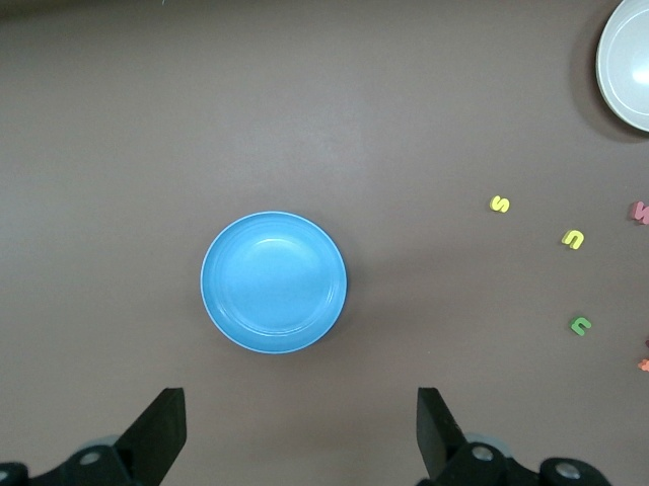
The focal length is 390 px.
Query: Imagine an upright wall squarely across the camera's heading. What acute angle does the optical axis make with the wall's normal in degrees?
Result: 84 degrees
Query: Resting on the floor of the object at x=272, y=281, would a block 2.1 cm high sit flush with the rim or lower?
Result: No
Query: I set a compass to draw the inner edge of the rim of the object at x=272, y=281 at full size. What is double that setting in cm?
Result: 18.6 cm
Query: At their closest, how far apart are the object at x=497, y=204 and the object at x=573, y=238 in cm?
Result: 9.2 cm
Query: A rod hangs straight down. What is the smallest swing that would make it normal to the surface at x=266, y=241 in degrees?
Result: 2 degrees
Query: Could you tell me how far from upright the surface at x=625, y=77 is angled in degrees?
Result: 86 degrees
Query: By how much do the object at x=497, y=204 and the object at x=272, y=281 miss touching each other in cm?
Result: 21.9 cm
